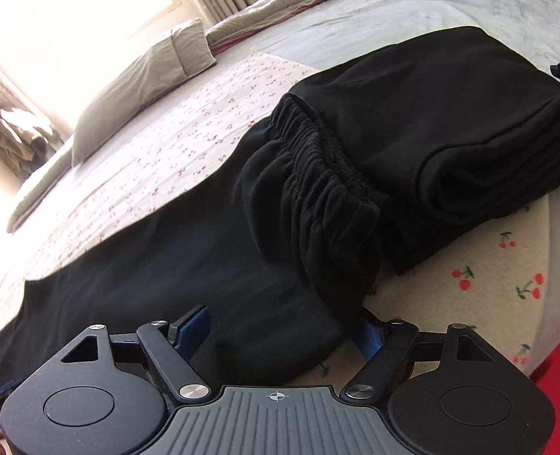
Q1. What's the depth to pixel x=166, y=122?
A) 388 millimeters B) 564 millimeters C) 820 millimeters
A1. B

Q2. How far does pixel x=319, y=243 lie from the point of view of this shot?
A) 59 millimeters B) 113 millimeters
A2. B

Q3. what is distance of pixel x=352, y=73 to the camera
A) 949 millimeters B) 1852 millimeters C) 249 millimeters D) 486 millimeters
A3. C

Q4. Is pixel x=354, y=198 farther from the camera than pixel x=175, y=261, or is it the other way around?
A) pixel x=354, y=198 B) pixel x=175, y=261
A4. B

Q5. camera to pixel x=417, y=348 distance pls
A) 170 millimeters B) 800 millimeters C) 369 millimeters D) 78 millimeters
A5. D

Q6. distance pixel x=417, y=348 and pixel x=354, y=198
A) 233 millimeters B) 62 millimeters C) 32 millimeters D) 120 millimeters
A6. B

Q7. camera to pixel x=275, y=45 distance pls
A) 597 millimeters B) 958 millimeters
A7. A

Q8. Taking depth into account, what's the distance between pixel x=175, y=261 and pixel x=275, y=45?
A) 313 millimeters B) 613 millimeters C) 2341 millimeters D) 1198 millimeters
A8. B

